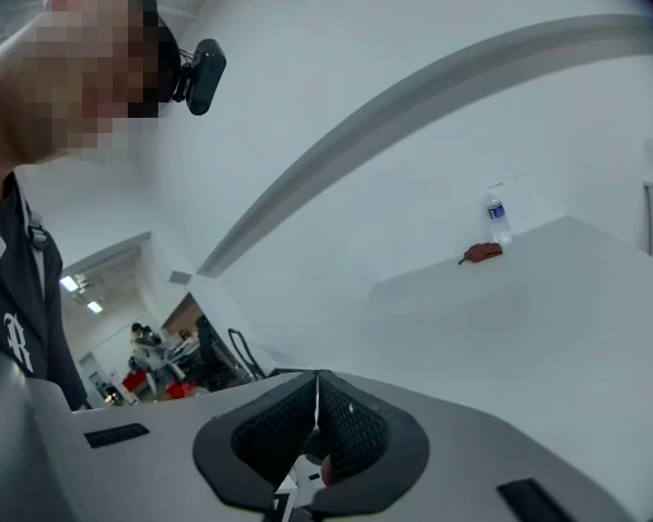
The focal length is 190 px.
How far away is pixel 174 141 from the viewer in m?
0.953

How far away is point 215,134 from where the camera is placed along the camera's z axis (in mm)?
803

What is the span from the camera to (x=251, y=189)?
83.7 centimetres

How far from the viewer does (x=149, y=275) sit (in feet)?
7.387

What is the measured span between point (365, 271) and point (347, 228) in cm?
22.0

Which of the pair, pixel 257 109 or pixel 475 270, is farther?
pixel 257 109

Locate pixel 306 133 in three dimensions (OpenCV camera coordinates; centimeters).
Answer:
(-6.6, -47.0, 64.2)

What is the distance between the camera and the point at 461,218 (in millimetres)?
660

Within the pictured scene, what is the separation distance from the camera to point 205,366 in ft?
5.517

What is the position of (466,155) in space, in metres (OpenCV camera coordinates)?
(0.499, -0.382, 0.568)

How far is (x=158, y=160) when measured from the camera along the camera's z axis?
1097 millimetres

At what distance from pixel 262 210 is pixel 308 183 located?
306mm

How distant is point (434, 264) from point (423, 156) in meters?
0.429

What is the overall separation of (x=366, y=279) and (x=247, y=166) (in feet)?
2.533

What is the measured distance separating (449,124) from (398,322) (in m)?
0.712

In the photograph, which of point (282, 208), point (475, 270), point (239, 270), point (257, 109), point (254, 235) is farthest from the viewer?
point (239, 270)

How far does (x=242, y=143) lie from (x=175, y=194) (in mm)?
804

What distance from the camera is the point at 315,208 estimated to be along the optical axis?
889 mm

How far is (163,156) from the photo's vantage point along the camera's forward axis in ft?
3.463

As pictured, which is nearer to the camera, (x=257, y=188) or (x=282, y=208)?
(x=257, y=188)

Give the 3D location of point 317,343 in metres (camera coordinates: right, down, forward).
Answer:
(-0.061, 0.574, 1.249)

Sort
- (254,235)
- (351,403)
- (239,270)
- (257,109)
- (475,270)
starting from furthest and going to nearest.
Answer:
(239,270), (254,235), (257,109), (475,270), (351,403)

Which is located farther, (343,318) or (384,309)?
(343,318)
